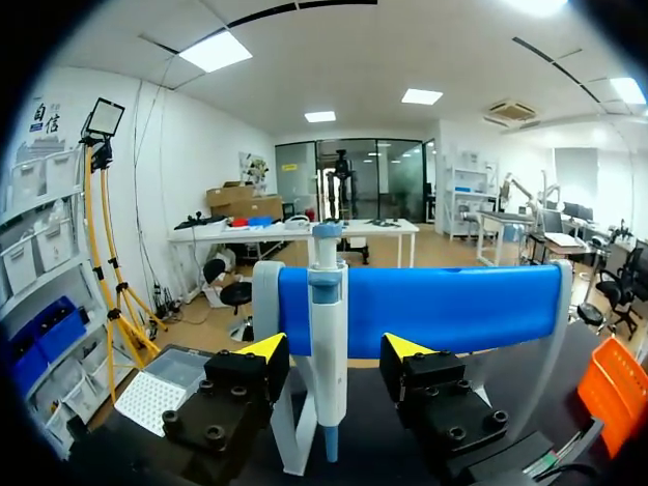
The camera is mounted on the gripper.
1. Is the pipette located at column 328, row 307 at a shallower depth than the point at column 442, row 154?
Yes
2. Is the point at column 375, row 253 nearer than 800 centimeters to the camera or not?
Yes
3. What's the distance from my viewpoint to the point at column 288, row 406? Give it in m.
0.160 meters
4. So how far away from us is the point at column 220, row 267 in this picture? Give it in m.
1.617 meters
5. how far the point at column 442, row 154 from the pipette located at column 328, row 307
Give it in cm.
490.3 centimeters
